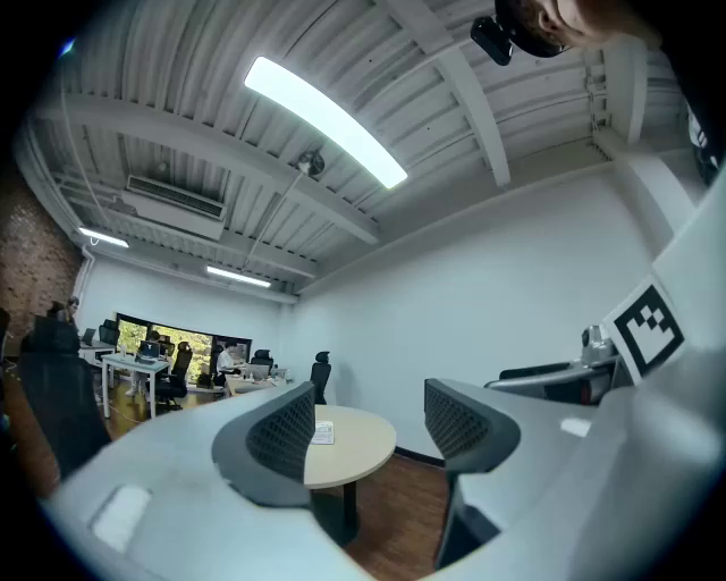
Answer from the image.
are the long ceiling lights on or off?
The ceiling lights are on.
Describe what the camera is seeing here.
A wide fisheye view of an office with a round table, dark chairs, desks, a few people in the background and a white ribbed ceiling with lights.
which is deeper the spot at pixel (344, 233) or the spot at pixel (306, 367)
The spot at pixel (306, 367).
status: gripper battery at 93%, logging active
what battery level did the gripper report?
The gripper battery is at 93%.
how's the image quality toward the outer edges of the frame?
Dark vignetting with fisheye distortion
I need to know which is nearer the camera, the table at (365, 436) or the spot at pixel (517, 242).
The table at (365, 436).
